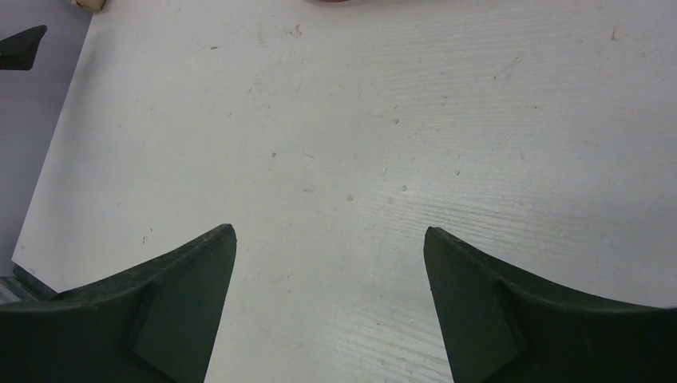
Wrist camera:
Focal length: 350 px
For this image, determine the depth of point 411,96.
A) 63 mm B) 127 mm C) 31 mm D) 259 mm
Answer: D)
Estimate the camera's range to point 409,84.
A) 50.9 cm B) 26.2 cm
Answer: B)
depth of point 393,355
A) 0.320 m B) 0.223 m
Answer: B)
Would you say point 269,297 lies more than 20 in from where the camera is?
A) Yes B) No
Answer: B)
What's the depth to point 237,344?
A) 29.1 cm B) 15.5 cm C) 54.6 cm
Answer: A)
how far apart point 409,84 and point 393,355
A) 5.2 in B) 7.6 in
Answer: B)
